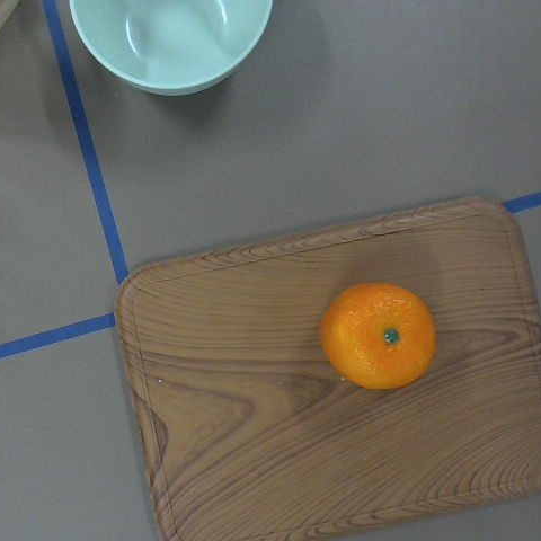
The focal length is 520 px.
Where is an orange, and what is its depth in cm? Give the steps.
Pixel: (378, 335)
Opposite edges: (320, 335), (435, 335)
Size in pixels = 435 − 320 = 115 px
Actual size ≈ 7.1 cm
Distance = focal length × actual size / size in pixels = 520 × 7.1 / 115 = 32.1 cm
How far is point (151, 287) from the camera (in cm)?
37.8
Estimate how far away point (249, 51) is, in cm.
34.4
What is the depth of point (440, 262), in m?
0.377
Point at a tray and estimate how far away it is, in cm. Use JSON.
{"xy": [267, 448], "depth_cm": 36.7}
